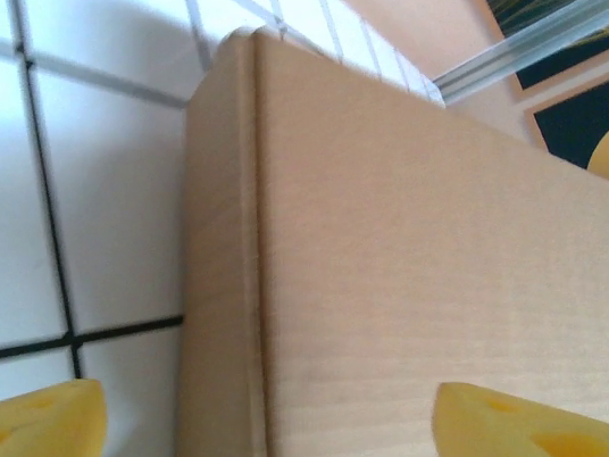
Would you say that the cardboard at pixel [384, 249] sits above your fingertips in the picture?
Yes.
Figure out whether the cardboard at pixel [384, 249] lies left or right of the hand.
Right.
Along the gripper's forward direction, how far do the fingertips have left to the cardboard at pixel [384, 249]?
7.3 cm.
